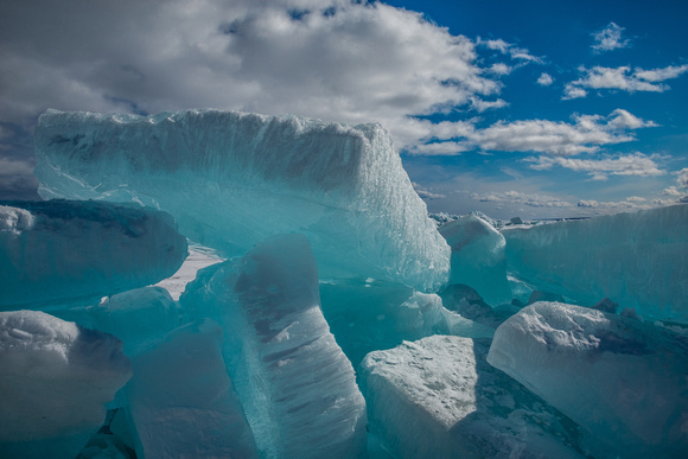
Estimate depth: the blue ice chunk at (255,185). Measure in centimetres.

139.0cm

